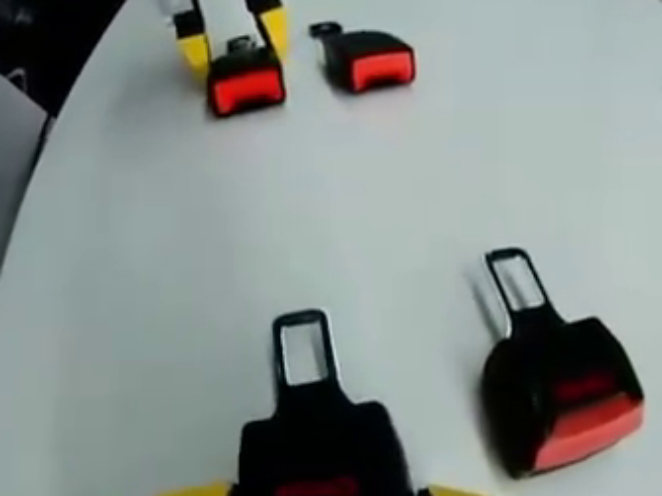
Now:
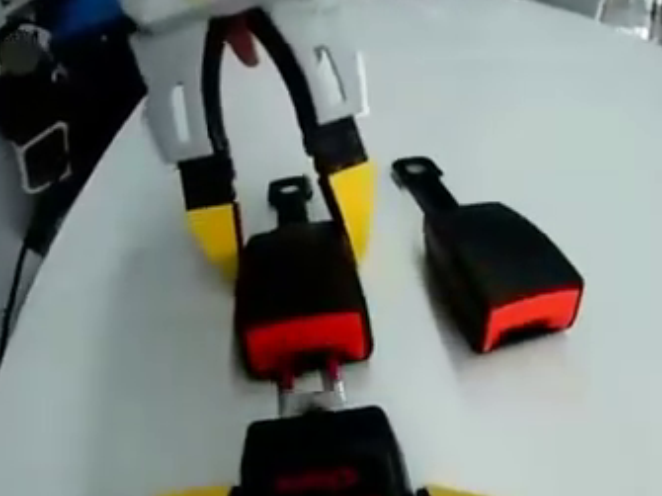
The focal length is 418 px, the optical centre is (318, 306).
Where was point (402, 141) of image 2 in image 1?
[319, 16]
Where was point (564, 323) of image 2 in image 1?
[407, 76]
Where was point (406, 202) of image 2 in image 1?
[316, 43]
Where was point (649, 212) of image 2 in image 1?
[500, 44]
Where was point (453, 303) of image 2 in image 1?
[339, 75]
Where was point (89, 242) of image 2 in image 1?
[94, 95]
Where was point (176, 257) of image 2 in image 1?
[163, 86]
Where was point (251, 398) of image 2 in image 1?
[218, 127]
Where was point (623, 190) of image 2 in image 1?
[482, 34]
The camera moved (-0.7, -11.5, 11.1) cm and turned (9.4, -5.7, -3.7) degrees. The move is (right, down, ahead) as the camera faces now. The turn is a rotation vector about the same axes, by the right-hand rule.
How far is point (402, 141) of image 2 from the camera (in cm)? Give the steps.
In image 1: (319, 16)
Lens distortion: too large to triangulate
Estimated depth ≈ 29.5 cm
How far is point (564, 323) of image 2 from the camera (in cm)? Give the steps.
In image 1: (407, 76)
Lens distortion: too large to triangulate
Estimated depth ≈ 14.9 cm
